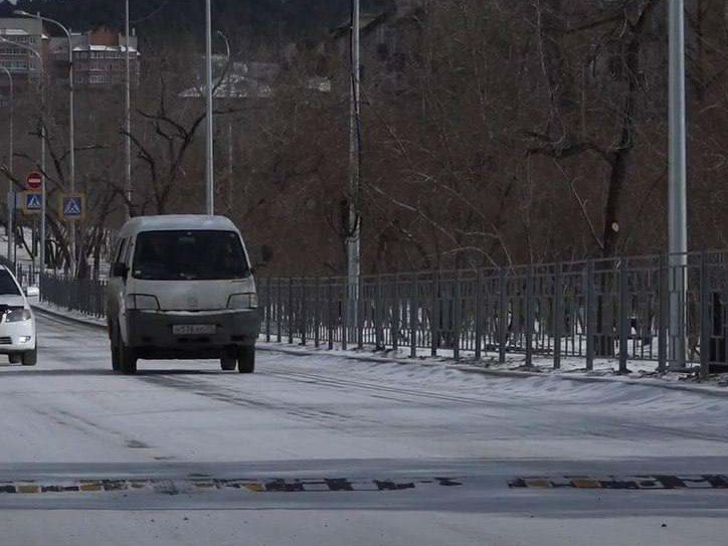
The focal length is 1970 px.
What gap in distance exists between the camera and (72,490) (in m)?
11.2

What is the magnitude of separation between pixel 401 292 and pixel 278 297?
9208 mm

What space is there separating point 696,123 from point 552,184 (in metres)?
5.14

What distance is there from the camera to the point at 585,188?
167 feet

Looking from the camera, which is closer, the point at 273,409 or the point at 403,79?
the point at 273,409

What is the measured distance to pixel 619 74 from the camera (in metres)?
39.7

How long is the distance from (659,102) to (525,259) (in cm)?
686

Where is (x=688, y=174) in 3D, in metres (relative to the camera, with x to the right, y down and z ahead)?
(7.31, -2.22, 44.56)

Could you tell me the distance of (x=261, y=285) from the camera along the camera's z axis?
144ft

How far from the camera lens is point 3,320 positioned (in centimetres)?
2950

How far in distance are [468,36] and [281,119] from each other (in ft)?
66.0

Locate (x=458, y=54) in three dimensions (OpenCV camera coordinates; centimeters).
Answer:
(226, -525, 4742)

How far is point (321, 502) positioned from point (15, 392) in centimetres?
1194

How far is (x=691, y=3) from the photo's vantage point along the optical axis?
45.3 m

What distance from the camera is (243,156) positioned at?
79.3 m

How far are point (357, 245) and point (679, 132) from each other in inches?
715

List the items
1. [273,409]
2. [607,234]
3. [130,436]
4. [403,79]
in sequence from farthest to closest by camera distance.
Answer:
1. [403,79]
2. [607,234]
3. [273,409]
4. [130,436]

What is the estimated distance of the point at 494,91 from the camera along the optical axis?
43.9m

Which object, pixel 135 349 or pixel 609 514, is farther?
pixel 135 349

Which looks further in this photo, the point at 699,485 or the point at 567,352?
the point at 567,352

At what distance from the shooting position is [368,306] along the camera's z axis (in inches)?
1384

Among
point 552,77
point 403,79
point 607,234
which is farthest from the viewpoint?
point 403,79

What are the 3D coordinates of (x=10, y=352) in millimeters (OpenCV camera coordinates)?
(-5348, 1203, 29630)
